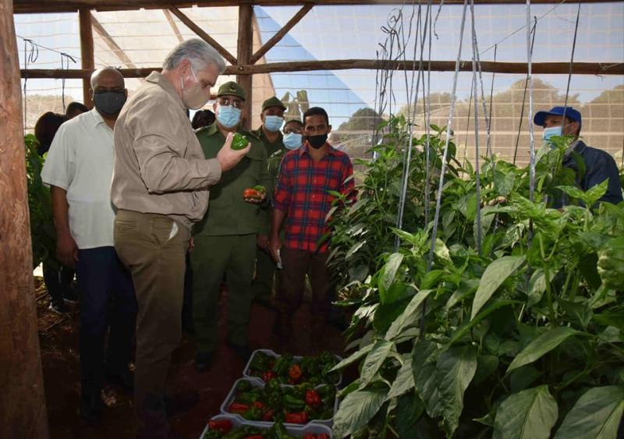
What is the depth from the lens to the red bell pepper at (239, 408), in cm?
280.1
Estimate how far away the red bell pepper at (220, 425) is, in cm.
258.2
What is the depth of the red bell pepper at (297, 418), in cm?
269.3
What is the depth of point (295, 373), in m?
3.166
